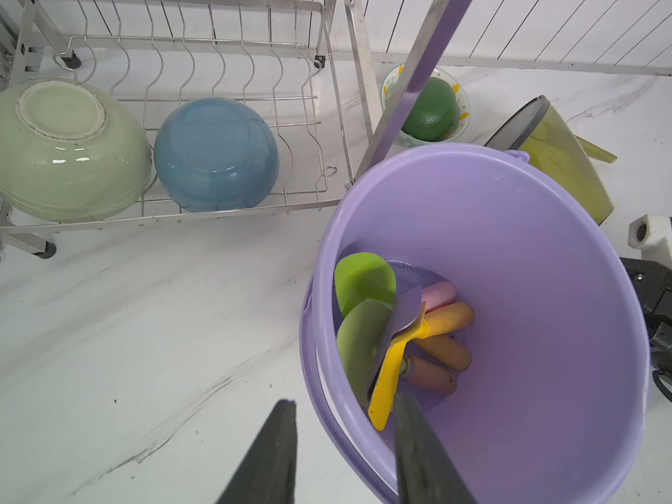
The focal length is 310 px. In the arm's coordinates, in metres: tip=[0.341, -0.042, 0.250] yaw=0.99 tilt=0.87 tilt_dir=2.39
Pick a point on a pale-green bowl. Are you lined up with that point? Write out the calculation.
Pale-green bowl: at (61, 146)
Going straight down, the gripper lands at: (288, 380)
Error right in the image ≈ -0.175 m
Error up in the image ≈ 0.146 m
Image right, in the arm's axes = (cos(yaw), sin(yaw)) = (cos(0.99), sin(0.99)) = (0.549, 0.836)
Image up, in the arm's axes = (-sin(yaw), cos(yaw)) = (-0.836, 0.549)
Move = error right * image right + error up * image up = -0.175 * (0.549, 0.836) + 0.146 * (-0.836, 0.549) = (-0.218, -0.066) m
Goal = tip + move = (0.341, -0.042) + (-0.218, -0.066) = (0.123, -0.108) m
Distance to move = sqrt((-0.218)^2 + (-0.066)^2) = 0.228 m
Lined up (within 0.02 m)? 0.228 >= 0.02, so no
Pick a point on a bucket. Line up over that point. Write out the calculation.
Bucket: at (548, 315)
Going straight down, the gripper lands at: (288, 380)
Error right in the image ≈ 0.197 m
Error up in the image ≈ 0.048 m
Image right, in the arm's axes = (cos(yaw), sin(yaw)) = (cos(0.99), sin(0.99)) = (0.549, 0.836)
Image up, in the arm's axes = (-sin(yaw), cos(yaw)) = (-0.836, 0.549)
Move = error right * image right + error up * image up = 0.197 * (0.549, 0.836) + 0.048 * (-0.836, 0.549) = (0.068, 0.191) m
Goal = tip + move = (0.341, -0.042) + (0.068, 0.191) = (0.409, 0.149) m
Distance to move = sqrt(0.068^2 + 0.191^2) = 0.203 m
Already lined up (within 0.02 m)? 0.203 >= 0.02, so no
